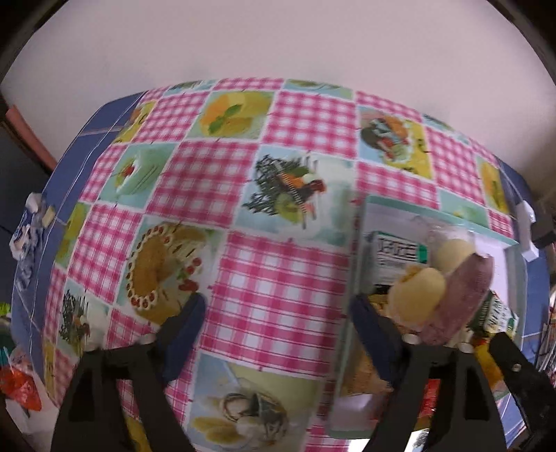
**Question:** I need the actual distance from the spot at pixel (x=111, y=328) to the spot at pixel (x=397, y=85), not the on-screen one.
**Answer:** Straight line: 0.537 metres.

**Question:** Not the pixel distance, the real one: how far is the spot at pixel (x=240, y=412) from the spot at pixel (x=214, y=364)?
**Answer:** The distance is about 0.055 metres.

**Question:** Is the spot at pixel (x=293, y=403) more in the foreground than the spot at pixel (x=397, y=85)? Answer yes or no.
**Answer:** yes

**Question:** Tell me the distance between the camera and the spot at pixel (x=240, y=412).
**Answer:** Close to 0.148 metres.

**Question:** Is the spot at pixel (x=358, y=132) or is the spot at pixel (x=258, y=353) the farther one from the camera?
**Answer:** The spot at pixel (x=358, y=132) is deeper.

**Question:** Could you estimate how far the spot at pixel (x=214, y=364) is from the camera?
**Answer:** 0.166 metres or so.

